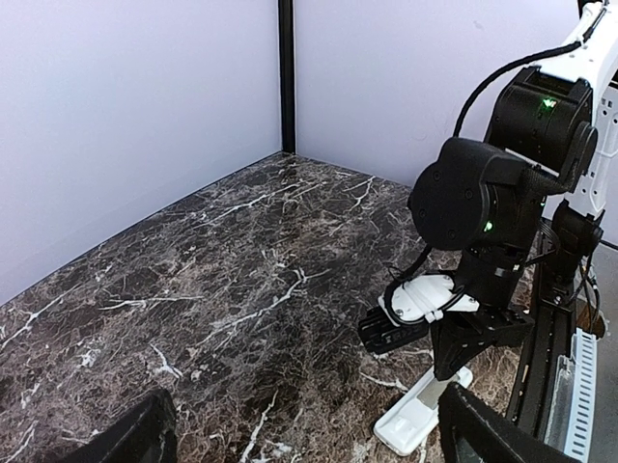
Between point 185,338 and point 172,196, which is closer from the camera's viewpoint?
point 185,338

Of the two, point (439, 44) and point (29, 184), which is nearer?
point (29, 184)

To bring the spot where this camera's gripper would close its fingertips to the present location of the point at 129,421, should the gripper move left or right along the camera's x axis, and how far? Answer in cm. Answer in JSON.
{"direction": "left", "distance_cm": 4.7}

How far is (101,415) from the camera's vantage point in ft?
0.961

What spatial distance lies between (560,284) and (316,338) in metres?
0.422

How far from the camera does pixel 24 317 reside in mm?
400

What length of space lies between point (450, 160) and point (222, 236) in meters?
0.467

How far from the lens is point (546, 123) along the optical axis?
17.8 centimetres

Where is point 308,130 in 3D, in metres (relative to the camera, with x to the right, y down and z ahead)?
(0.023, -0.303, 0.952)

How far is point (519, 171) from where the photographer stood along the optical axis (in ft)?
0.596

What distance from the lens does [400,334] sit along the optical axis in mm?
236

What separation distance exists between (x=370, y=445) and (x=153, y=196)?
630mm

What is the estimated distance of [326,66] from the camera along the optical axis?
0.810 metres

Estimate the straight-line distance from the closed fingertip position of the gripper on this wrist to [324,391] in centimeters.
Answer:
27.5

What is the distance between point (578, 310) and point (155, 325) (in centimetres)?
64.9

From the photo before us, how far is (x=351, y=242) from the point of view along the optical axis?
568 mm

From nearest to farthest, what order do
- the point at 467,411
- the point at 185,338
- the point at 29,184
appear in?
the point at 467,411 < the point at 185,338 < the point at 29,184

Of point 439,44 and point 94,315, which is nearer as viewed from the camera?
point 94,315

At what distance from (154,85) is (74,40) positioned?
0.200 m

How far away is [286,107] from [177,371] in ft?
2.596

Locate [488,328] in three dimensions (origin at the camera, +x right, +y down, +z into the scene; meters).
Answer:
(0.141, 0.072, 0.215)

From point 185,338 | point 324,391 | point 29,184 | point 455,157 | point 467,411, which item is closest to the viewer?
point 467,411

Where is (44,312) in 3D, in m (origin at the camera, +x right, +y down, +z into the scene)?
(-0.416, 0.129, 0.416)

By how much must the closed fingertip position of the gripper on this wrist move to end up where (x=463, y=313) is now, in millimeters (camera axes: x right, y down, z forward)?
(129, 11, 148)

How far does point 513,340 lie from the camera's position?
0.228 m

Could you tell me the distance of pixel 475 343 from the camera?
241 millimetres

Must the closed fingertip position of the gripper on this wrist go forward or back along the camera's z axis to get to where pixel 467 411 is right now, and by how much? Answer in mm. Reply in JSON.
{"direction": "back", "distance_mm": 20}
